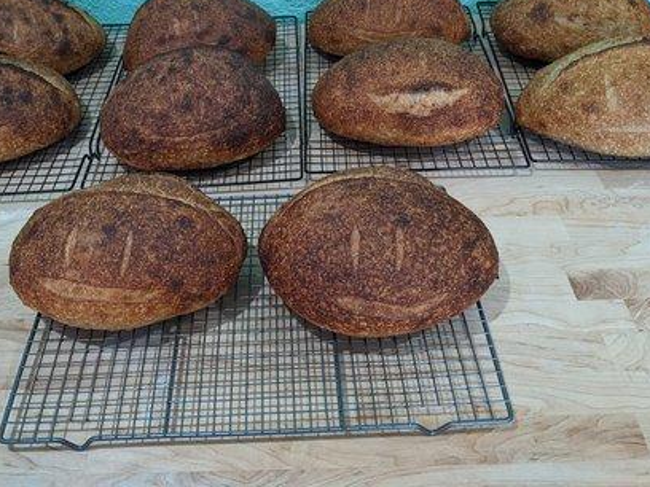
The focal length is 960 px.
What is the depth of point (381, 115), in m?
1.068
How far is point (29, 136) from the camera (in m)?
1.102
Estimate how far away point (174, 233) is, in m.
0.865
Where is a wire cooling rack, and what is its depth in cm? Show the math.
Pixel: (247, 373)
Opposite edges: (13, 387), (496, 368)
Apparent size = sqrt((496 - 13)^2 + (387 - 368)^2) = 483 px
True size ≈ 42.5 cm
Depth = focal length * true size / apparent size = 960 * 42.5 / 483 = 84.5 cm
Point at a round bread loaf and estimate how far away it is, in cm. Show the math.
Pixel: (376, 253)
Opposite edges: (258, 247), (494, 260)
Apparent size = sqrt((494 - 258)^2 + (260 - 247)^2) = 236 px
True size ≈ 20.7 cm
Depth = focal length * true size / apparent size = 960 * 20.7 / 236 = 84.2 cm
